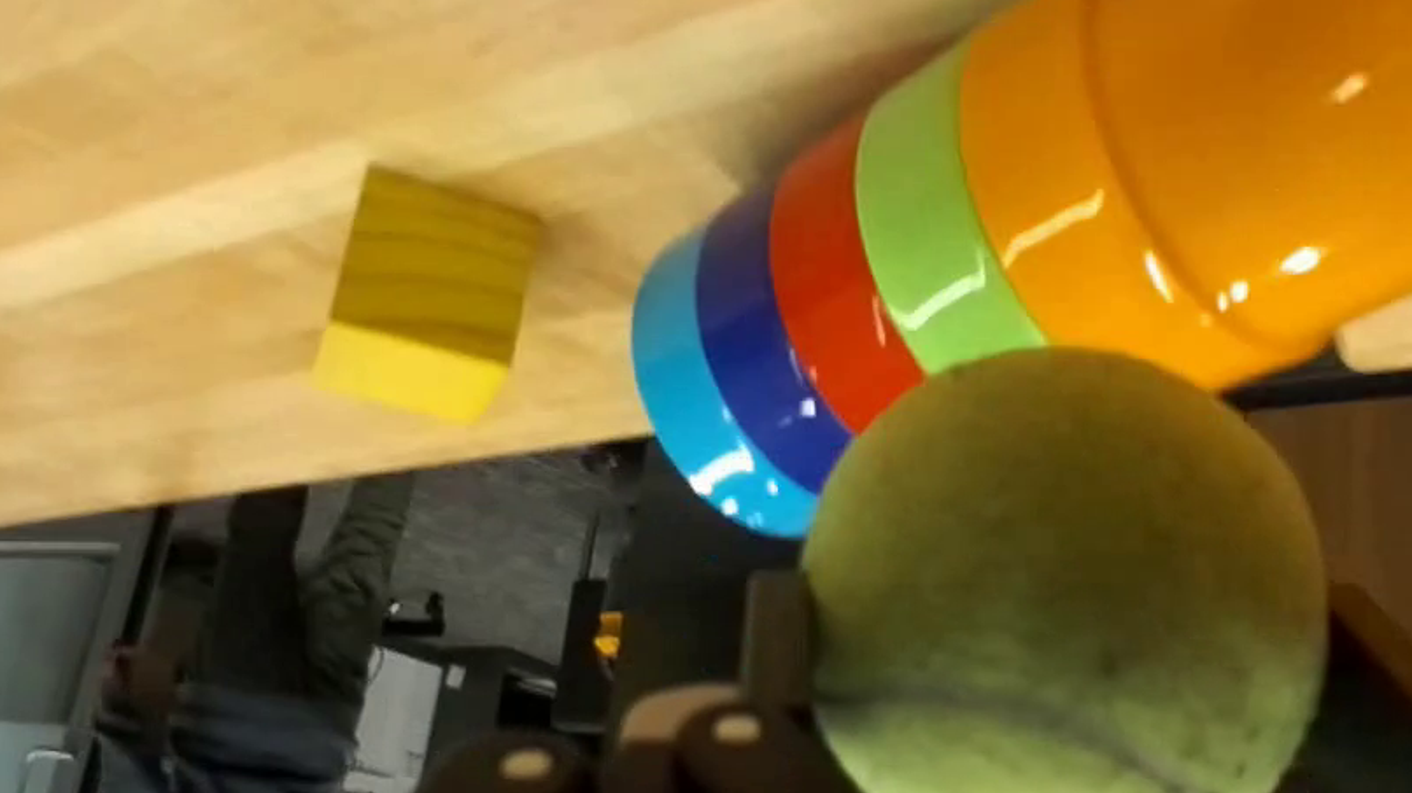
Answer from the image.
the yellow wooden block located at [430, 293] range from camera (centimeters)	35.9
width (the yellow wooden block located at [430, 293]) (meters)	0.050
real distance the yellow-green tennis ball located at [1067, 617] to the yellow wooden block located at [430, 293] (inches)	10.8
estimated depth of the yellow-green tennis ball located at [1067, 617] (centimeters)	13.1
